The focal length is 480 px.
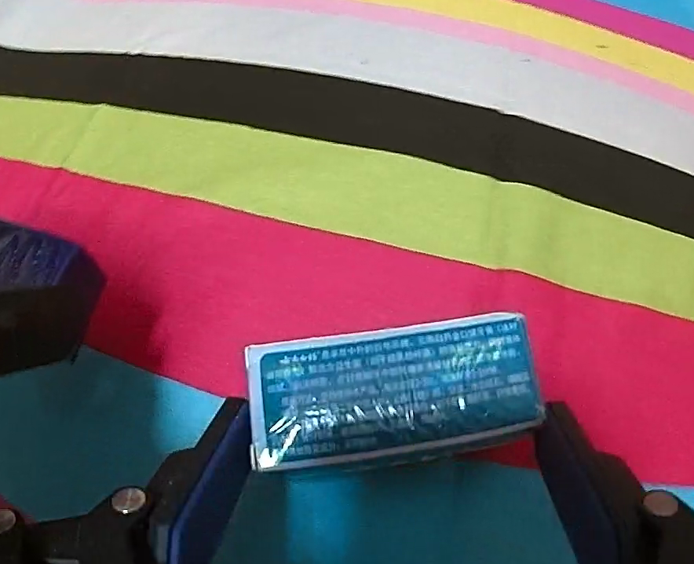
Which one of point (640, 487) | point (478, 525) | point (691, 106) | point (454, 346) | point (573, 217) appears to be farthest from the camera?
point (691, 106)

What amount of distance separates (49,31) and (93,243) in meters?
0.202

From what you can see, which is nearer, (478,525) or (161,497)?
(161,497)

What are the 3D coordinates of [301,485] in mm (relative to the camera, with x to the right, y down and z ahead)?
(-14, 60, 134)

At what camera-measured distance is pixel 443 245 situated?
0.572ft

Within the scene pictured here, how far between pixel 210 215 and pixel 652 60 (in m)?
0.286

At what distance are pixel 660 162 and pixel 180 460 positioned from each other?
0.240 meters

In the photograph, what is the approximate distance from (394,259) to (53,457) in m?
0.140

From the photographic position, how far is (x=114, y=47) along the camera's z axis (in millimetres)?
241

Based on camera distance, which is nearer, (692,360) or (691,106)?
(692,360)

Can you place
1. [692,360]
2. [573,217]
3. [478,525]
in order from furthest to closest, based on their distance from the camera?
[573,217] → [692,360] → [478,525]

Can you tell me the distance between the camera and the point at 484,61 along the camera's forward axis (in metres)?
0.231

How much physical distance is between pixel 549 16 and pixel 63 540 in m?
0.345

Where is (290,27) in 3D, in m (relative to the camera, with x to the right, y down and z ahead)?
(-0.034, -0.142, 0.244)

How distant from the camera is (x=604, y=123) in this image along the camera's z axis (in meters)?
0.212

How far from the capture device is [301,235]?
176 mm

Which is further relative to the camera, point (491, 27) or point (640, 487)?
point (491, 27)

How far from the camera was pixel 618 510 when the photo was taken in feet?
0.216

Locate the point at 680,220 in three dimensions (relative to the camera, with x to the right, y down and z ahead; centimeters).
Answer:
(15.2, -2.9, 18.3)

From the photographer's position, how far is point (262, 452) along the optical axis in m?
0.098

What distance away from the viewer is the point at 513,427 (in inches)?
3.80

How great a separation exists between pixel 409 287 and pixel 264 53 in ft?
0.503

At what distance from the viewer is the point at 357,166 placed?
0.193 metres
